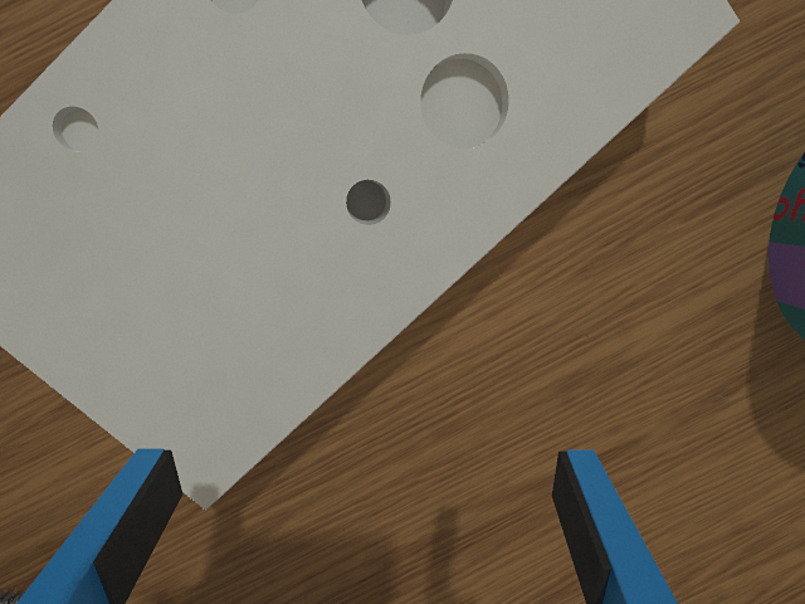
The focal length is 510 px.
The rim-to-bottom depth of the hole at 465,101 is 0.006 m.
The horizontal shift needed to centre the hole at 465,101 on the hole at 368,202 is 0.038 m.
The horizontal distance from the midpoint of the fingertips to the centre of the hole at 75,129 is 0.102 m.
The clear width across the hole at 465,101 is 0.025 m.
